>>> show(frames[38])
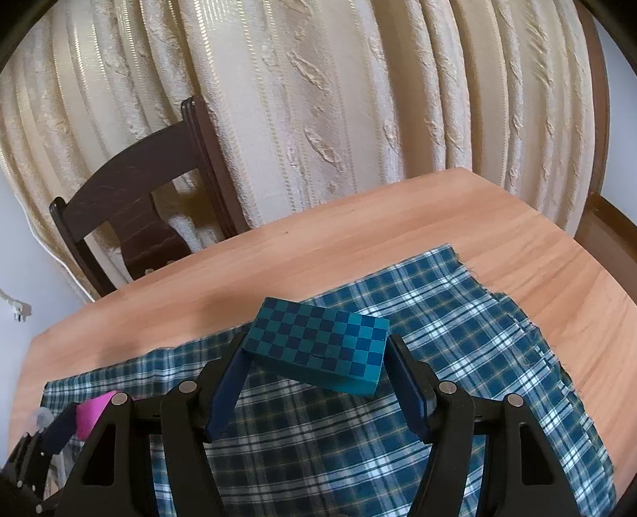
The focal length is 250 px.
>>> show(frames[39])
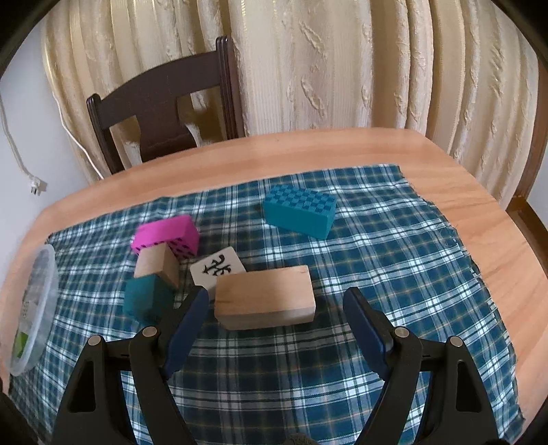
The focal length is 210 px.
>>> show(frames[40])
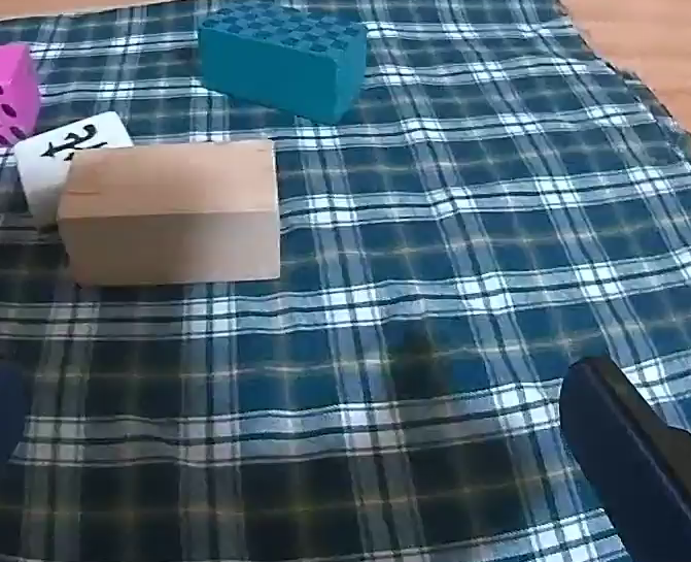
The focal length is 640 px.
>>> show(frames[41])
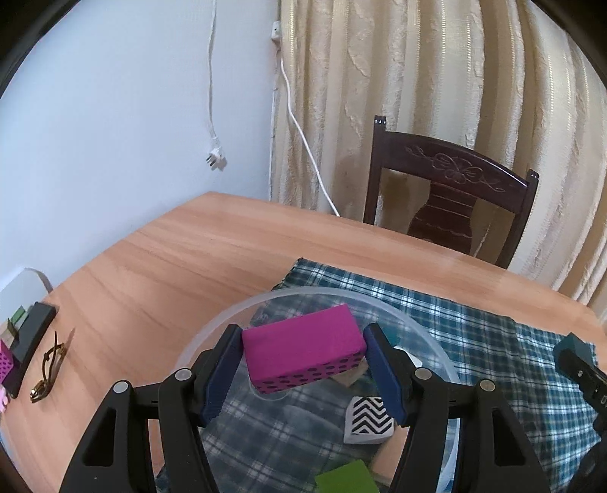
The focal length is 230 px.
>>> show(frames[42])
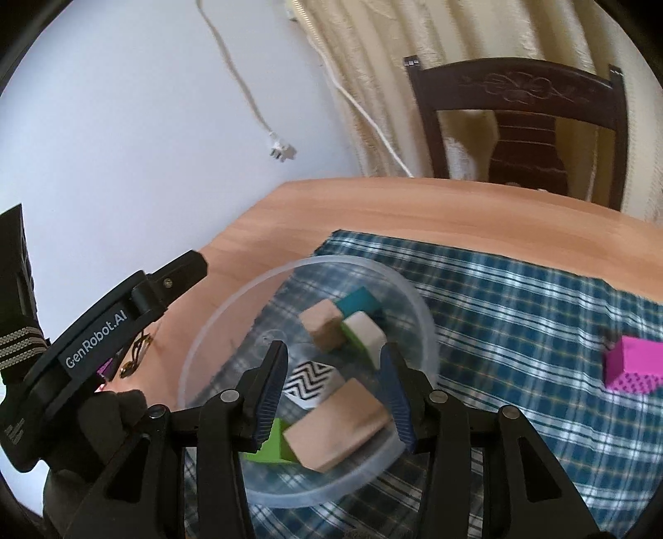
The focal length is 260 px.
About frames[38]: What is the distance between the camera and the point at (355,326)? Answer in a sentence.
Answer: By my estimate, the point at (355,326) is 10.1 cm from the camera.
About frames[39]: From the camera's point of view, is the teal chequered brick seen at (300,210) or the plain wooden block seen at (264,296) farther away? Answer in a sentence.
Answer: Of the plain wooden block seen at (264,296) and the teal chequered brick seen at (300,210), the one sitting further away is the teal chequered brick.
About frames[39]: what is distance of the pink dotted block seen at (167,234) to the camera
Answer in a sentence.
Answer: The camera is separated from the pink dotted block seen at (167,234) by 16.5 cm.
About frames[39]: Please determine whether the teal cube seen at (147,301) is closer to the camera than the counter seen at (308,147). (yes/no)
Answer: yes
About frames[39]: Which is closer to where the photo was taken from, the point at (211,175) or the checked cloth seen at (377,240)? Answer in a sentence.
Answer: Of the point at (211,175) and the checked cloth seen at (377,240), the lower depth value goes to the checked cloth seen at (377,240).
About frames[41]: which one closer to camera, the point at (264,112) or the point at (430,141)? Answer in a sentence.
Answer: Weighing the point at (264,112) against the point at (430,141) for camera distance, the nearer is the point at (430,141).
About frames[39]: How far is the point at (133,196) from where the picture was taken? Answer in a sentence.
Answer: The estimated depth of the point at (133,196) from the camera is 27.7 cm.
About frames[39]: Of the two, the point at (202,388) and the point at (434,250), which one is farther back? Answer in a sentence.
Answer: In terms of distance to the camera, between the point at (202,388) and the point at (434,250) the larger belongs to the point at (434,250).
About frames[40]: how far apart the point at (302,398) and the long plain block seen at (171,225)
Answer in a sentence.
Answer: distance from the point at (302,398) to the long plain block seen at (171,225) is roughly 5.6 cm
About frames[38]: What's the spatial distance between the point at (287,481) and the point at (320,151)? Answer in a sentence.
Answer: The point at (287,481) and the point at (320,151) sit about 56.8 cm from each other.
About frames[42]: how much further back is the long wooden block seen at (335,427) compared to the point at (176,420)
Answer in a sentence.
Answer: The long wooden block seen at (335,427) is farther from the camera than the point at (176,420) by 6.7 cm.
